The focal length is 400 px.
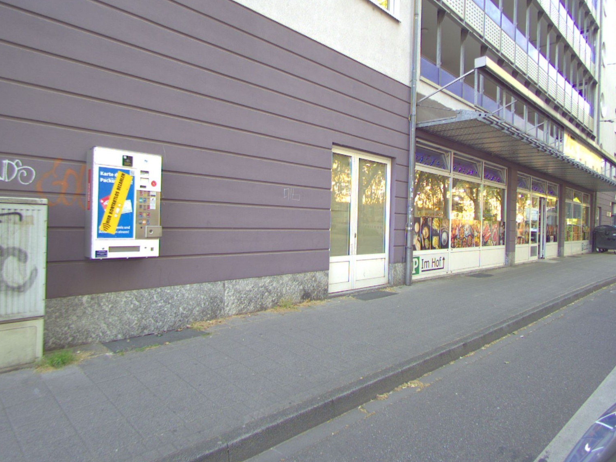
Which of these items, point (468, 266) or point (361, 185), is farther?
point (468, 266)

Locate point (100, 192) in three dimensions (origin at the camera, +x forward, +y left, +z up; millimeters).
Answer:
(3694, 1957, 346)

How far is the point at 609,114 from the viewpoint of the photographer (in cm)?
2407

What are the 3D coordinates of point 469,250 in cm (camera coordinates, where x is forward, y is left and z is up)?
(1083, -419, -47)

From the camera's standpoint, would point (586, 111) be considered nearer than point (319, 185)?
No

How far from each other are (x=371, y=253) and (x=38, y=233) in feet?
18.3

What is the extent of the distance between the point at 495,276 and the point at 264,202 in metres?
7.12

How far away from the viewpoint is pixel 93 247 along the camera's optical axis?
3.72 metres

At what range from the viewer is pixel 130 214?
391 centimetres

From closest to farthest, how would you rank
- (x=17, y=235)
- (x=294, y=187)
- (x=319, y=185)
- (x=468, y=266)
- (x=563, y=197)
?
(x=17, y=235) → (x=294, y=187) → (x=319, y=185) → (x=468, y=266) → (x=563, y=197)

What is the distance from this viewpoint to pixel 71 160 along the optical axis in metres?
3.74

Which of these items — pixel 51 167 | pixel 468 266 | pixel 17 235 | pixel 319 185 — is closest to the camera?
pixel 17 235

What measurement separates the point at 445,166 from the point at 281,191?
5521 mm

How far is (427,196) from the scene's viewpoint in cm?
2885

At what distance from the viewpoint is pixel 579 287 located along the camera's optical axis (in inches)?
366

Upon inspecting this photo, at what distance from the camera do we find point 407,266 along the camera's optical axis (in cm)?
837

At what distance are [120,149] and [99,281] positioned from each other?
1287 mm

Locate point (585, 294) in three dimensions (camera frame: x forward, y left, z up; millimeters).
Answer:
(9167, -5995, -1313)

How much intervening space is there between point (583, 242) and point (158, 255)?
73.1ft

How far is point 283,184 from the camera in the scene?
19.0ft

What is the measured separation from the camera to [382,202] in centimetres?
799

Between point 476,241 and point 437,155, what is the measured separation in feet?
8.08

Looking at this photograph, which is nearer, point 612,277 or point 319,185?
point 319,185
